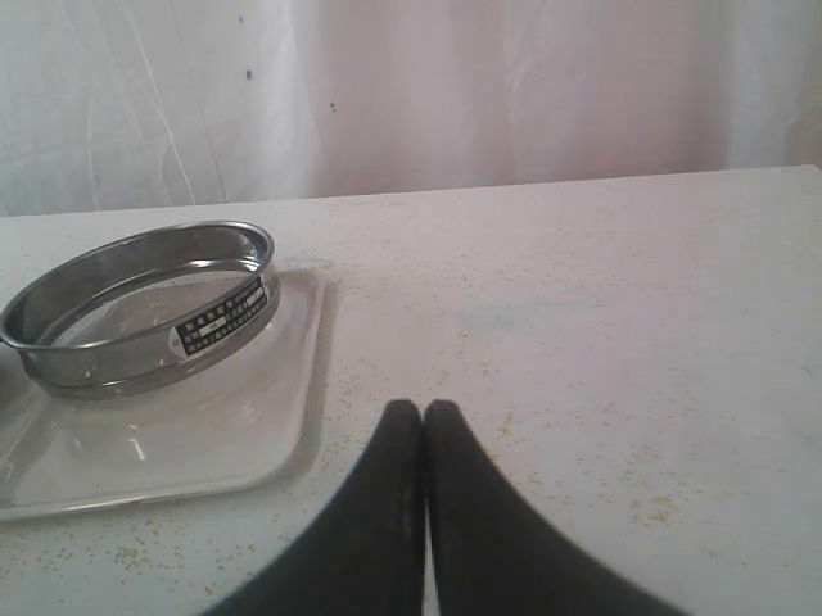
Looking down the gripper's axis, the fingertips are behind the white tray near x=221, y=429 by 257 millimetres.
To grasp the white tray, the jaws have to slide left.
